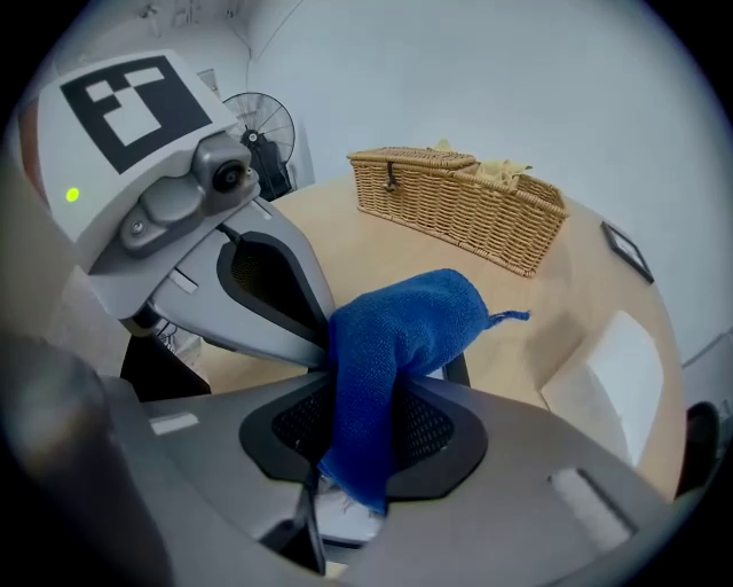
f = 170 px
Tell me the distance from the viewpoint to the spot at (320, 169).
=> 1.386 m
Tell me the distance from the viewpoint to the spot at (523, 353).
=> 0.112 m
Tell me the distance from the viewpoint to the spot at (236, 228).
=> 0.078 m
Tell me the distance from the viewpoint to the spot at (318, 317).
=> 0.103 m
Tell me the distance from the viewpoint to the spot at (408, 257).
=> 0.206 m
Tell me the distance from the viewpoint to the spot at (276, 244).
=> 0.095 m
